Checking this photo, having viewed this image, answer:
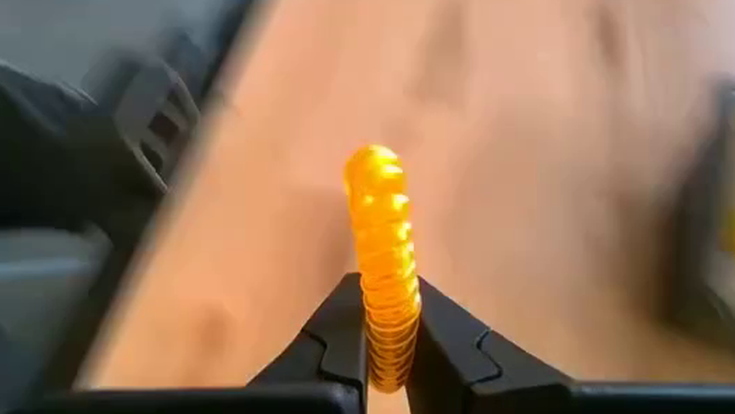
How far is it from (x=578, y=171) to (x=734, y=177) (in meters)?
0.068

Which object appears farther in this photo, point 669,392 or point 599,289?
point 599,289

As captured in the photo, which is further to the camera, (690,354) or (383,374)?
(690,354)

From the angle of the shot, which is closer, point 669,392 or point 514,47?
point 669,392

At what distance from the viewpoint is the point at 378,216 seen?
73mm

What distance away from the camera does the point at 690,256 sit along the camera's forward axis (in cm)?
19.8

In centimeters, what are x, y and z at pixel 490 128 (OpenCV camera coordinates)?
(6.8, -4.4, 25.9)

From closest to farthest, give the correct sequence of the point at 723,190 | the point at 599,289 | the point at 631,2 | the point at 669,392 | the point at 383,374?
the point at 669,392, the point at 383,374, the point at 723,190, the point at 599,289, the point at 631,2

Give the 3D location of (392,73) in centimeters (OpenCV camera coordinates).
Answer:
(1.5, -8.1, 27.7)

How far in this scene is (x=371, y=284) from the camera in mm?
77

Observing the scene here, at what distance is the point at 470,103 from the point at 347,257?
0.122 metres

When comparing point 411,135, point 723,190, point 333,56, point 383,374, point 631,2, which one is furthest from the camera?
point 631,2

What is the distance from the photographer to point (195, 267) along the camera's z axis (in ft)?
0.678

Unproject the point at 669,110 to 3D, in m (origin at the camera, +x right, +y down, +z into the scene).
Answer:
(0.176, -0.056, 0.273)

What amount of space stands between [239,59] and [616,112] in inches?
8.91

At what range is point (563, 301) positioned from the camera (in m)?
0.209

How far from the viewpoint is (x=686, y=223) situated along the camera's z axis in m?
0.197

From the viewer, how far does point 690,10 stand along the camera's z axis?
0.321 m

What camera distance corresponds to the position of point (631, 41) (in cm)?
30.2

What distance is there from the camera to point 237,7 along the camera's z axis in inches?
11.81

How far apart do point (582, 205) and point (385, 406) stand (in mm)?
141

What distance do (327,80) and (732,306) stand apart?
0.726ft

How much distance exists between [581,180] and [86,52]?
157.3 cm
